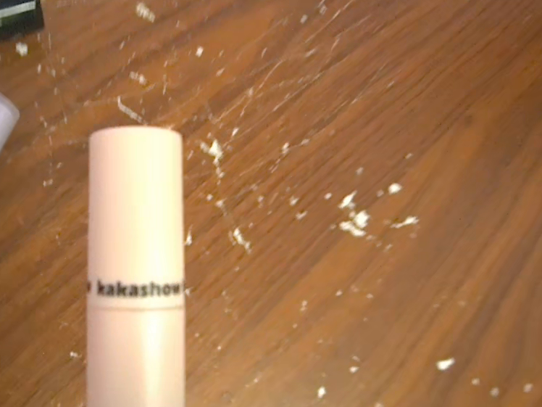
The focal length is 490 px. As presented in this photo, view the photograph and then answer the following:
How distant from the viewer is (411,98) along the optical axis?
10.62 inches

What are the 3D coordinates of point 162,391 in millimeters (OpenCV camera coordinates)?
(-19, 30, 82)

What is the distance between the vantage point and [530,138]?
0.30 m

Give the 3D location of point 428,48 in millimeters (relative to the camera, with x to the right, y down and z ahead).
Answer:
(75, -74, 283)

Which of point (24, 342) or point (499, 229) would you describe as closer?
point (24, 342)

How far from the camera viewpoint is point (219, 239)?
20.6 centimetres

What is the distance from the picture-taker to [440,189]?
0.26 metres

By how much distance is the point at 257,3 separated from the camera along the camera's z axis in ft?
0.80

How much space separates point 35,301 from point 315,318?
11.4 centimetres

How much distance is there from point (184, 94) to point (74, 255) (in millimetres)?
83

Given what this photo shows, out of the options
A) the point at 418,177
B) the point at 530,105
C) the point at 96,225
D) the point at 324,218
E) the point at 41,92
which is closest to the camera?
the point at 96,225

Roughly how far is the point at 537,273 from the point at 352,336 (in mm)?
103

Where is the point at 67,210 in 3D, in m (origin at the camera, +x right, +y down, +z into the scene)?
(-0.080, 0.003, 0.179)

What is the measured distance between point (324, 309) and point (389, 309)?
31 mm

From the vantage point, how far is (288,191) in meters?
0.23

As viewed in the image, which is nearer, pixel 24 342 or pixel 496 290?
pixel 24 342

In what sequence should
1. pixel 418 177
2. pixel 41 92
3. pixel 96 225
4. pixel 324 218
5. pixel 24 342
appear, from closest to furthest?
pixel 96 225 → pixel 24 342 → pixel 41 92 → pixel 324 218 → pixel 418 177

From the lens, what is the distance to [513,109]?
296 mm

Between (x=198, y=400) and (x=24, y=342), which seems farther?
(x=198, y=400)

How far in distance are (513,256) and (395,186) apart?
0.07m

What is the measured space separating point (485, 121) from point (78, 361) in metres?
0.23

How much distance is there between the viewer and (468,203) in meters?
0.27

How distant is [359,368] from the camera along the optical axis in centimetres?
22.1
